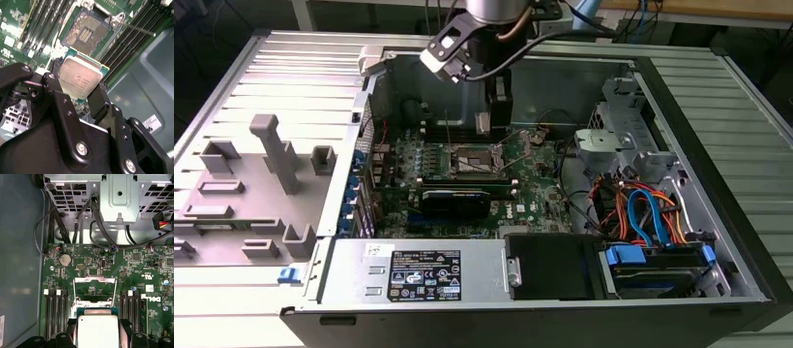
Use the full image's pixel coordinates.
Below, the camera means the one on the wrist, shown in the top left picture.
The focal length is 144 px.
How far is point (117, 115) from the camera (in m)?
0.12
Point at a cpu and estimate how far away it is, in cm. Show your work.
Location: (81, 76)
Endpoints: (61, 66), (96, 86)
Size in pixels = √((96 − 61)² + (86 − 66)²) = 40 px
Real size ≈ 4.3 cm
Depth = focal length × real size / size in pixels = 144 × 4.3 / 40 = 15.5 cm
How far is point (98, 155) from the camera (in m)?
0.07
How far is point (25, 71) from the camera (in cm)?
10.5
